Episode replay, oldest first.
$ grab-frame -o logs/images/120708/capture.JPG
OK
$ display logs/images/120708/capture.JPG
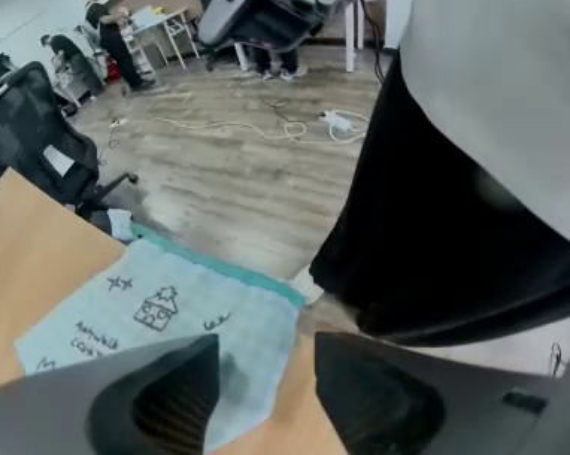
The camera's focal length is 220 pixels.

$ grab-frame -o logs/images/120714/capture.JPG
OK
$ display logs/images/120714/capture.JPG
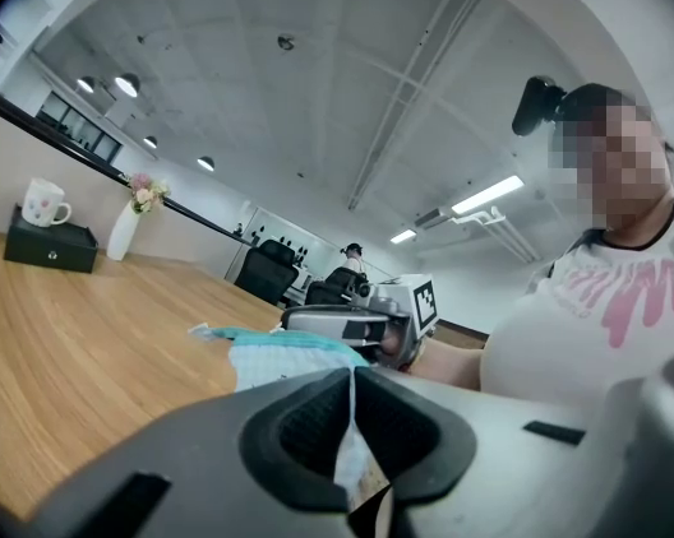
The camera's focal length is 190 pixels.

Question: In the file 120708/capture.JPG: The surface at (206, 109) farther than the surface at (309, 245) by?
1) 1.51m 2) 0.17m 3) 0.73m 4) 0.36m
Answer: 3) 0.73m

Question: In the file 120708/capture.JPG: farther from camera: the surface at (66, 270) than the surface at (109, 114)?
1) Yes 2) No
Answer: 2) No

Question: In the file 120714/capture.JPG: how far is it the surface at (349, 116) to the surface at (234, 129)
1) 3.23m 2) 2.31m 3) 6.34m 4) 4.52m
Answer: 1) 3.23m

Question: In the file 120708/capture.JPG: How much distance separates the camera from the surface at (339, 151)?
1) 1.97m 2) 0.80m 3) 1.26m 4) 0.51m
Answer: 3) 1.26m

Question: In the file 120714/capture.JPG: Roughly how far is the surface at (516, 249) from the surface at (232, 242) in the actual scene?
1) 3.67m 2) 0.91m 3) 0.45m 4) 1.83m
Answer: 1) 3.67m

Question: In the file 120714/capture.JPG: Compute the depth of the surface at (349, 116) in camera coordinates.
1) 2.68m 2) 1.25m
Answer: 1) 2.68m

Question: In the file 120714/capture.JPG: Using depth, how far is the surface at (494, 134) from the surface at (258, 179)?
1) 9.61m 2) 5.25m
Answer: 2) 5.25m

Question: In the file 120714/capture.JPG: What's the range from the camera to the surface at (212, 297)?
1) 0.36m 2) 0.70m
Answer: 2) 0.70m

